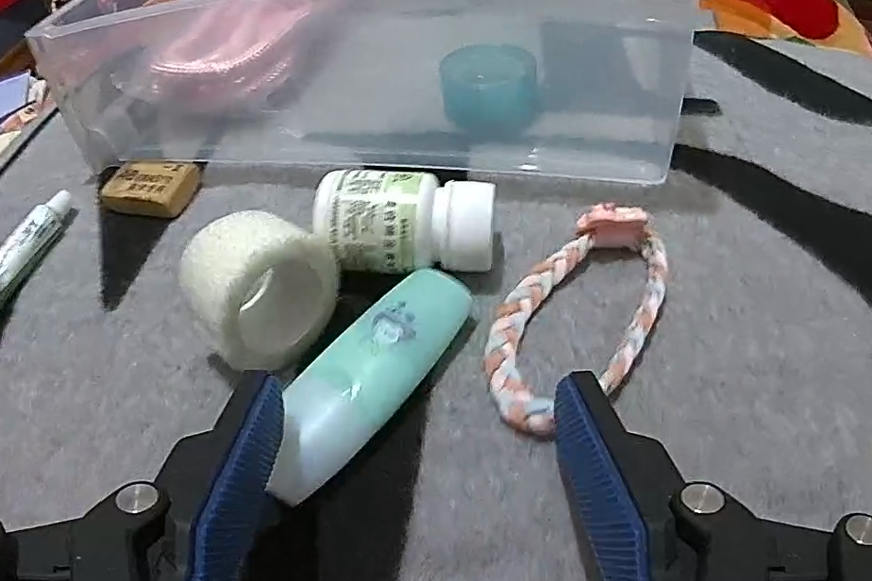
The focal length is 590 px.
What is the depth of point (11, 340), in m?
0.18
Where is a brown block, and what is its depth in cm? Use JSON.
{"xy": [150, 187], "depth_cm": 21.3}
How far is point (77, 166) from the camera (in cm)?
25.6
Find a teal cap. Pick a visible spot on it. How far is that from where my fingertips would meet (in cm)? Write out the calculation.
Where the fingertips would meet: pixel (416, 403), depth ~ 12.9 cm
Teal cap: pixel (488, 83), depth ~ 17.5 cm
Forward = object depth - fingertip depth = 17.5 - 12.9 = 4.6 cm
Right of the fingertips ~ 2.2 cm
Down from the fingertips ~ -8.6 cm
Total distance = sqrt(forward**2 + right**2 + down**2) = sqrt(4.6**2 + 2.2**2 + (-8.6)**2) = 10.0 cm
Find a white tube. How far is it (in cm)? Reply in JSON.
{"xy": [25, 248], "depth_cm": 19.9}
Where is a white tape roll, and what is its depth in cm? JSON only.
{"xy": [257, 290], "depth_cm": 13.6}
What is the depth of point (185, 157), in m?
0.23
